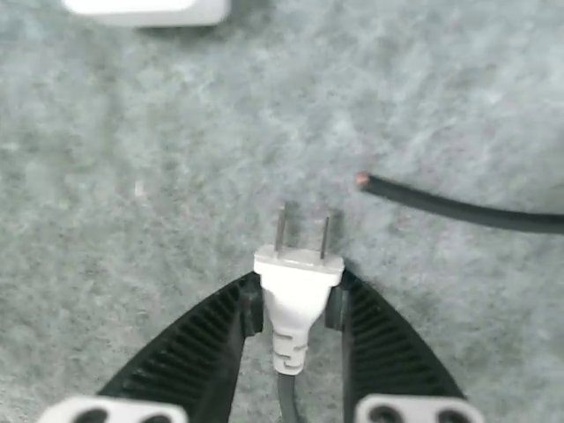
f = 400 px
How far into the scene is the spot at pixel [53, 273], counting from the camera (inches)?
about 5.6in
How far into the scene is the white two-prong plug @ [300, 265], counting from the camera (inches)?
about 4.5in
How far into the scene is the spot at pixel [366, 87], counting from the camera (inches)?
about 4.0in
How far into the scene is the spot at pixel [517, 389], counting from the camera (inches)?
about 5.4in
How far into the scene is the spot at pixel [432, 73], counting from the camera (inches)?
about 3.9in
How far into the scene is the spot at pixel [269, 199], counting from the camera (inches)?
about 4.7in
